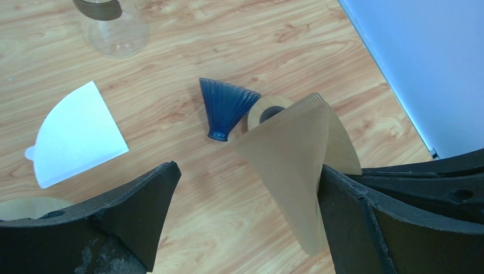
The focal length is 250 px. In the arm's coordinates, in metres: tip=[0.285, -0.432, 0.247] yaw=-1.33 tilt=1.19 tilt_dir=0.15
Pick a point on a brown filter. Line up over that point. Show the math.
Brown filter: pixel (281, 148)
Going straight down, the gripper lands at: (207, 194)
Gap right in the image ~ 0.020 m
Gap up in the image ~ 0.011 m
Image right, in the arm's axes = (cos(yaw), sin(yaw)) = (cos(-1.33), sin(-1.33)) = (0.238, -0.971)
Image up, in the arm's axes = (-sin(yaw), cos(yaw)) = (0.971, 0.238)
Move = gap right * image right + gap up * image up = 0.020 * (0.238, -0.971) + 0.011 * (0.971, 0.238) = (0.015, -0.017) m
Target = tip + move = (0.285, -0.432) + (0.015, -0.017) = (0.300, -0.449) m
Distance to move = sqrt(0.015**2 + (-0.017)**2) = 0.023 m
Lined up before the move (within 0.02 m)? 0.023 >= 0.02, so no
